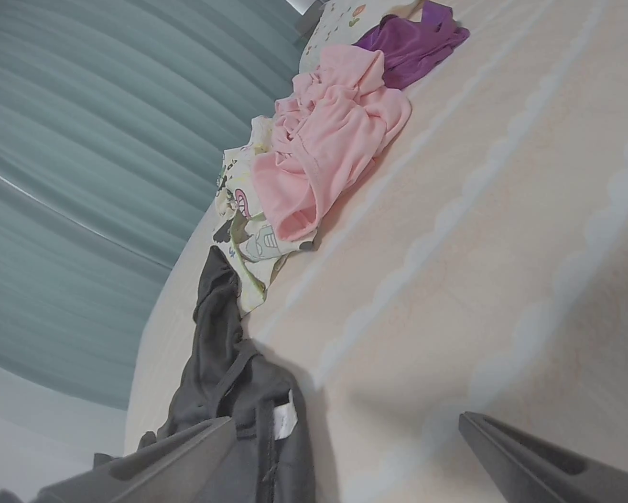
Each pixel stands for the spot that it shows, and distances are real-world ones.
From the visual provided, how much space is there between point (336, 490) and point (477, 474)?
78 mm

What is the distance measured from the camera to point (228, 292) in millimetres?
275

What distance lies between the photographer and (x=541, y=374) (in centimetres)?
6.3

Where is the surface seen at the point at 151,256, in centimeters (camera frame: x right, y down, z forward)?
(-104.0, 0.0, 145.3)

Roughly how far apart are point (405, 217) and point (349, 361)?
0.336 ft

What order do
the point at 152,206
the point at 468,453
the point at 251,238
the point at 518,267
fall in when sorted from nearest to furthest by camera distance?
the point at 468,453, the point at 518,267, the point at 251,238, the point at 152,206

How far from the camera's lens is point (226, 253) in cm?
27.6

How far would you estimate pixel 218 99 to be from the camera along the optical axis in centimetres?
127.7

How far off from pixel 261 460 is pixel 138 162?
5.289 ft

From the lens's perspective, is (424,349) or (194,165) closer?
(424,349)

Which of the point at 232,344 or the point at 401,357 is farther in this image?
the point at 232,344

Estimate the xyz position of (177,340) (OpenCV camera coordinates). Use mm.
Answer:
(-292, 176, 468)

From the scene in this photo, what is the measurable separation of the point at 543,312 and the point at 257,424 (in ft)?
0.546

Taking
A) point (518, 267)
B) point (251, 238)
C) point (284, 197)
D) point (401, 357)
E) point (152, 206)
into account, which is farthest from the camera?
point (152, 206)

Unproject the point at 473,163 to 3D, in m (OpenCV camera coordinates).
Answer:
(0.103, -0.062, 0.142)

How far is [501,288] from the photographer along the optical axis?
0.309 ft

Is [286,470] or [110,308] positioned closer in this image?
[286,470]

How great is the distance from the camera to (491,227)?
0.113m

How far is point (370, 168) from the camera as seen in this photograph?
226 millimetres

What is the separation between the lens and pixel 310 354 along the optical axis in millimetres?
164

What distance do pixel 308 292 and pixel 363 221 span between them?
0.072m

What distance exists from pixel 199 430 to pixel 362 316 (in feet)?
0.357

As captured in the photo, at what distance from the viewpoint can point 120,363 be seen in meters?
1.644
